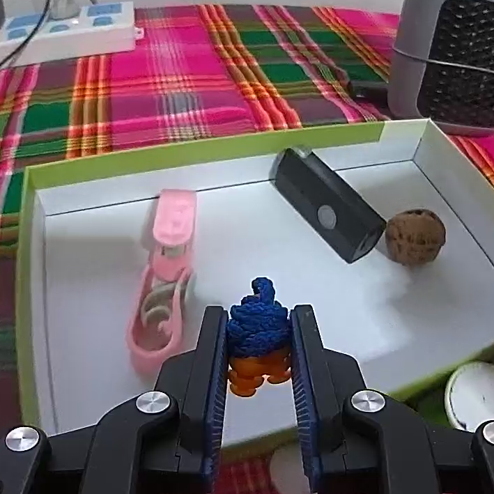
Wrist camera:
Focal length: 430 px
Pick the nearer of the small blue-orange toy @ (258,332) and the pink clip @ (154,334). -> the small blue-orange toy
What's the pink clip @ (154,334)'s width? Round it. Spell it out. -> two centimetres
